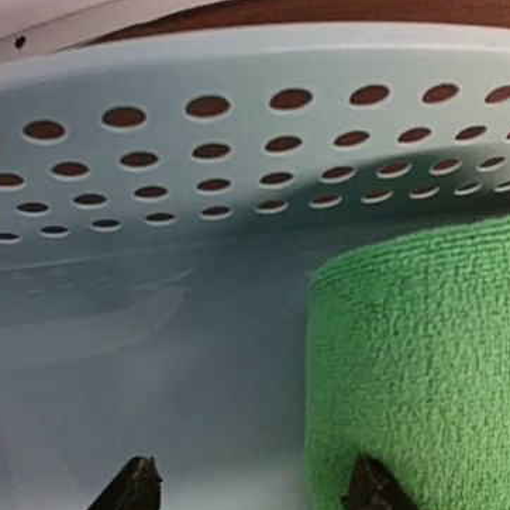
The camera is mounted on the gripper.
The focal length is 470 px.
how far is the bright green terry towel seen at x=467, y=345 off the gripper centerline, left or right (inches)?

1.5 inches right.

need to line up on the light blue basket seen at x=54, y=254, how much each way
Answer in inches.

2.4 inches left / 1.1 inches up.

In camera terms, does the TCP go up or down to point at the bright green terry towel seen at x=467, y=345?

Up.

